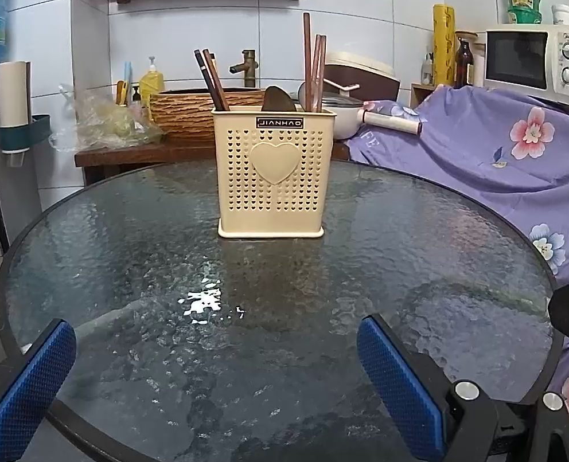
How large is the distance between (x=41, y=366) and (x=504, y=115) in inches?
47.61

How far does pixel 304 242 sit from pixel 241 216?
8.5cm

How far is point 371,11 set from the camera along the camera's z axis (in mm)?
1254

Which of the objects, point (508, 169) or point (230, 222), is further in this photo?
point (508, 169)

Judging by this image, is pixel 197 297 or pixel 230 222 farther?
pixel 230 222

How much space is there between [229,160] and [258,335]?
20.2 centimetres

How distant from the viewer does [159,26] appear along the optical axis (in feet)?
3.685

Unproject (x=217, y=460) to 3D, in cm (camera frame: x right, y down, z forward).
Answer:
(-3.3, 13.6, 17.3)

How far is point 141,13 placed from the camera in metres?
1.083

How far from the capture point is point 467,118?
1039mm

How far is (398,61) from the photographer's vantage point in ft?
4.482

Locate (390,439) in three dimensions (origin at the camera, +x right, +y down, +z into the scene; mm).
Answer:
(75, 134, 193)

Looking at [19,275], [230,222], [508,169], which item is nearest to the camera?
[19,275]

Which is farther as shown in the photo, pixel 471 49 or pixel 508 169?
pixel 471 49

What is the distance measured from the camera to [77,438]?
6.38 inches

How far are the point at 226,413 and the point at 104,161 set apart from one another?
866 mm

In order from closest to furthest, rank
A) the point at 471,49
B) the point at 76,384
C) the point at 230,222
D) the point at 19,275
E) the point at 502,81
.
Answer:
1. the point at 76,384
2. the point at 19,275
3. the point at 230,222
4. the point at 502,81
5. the point at 471,49

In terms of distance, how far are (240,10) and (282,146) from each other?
1091 millimetres

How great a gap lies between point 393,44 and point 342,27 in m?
0.247

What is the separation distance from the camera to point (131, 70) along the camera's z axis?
3.818 ft

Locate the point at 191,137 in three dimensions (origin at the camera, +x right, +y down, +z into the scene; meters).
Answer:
(-0.261, -0.269, 0.954)

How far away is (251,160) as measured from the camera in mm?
393

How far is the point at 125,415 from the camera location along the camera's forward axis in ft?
0.628
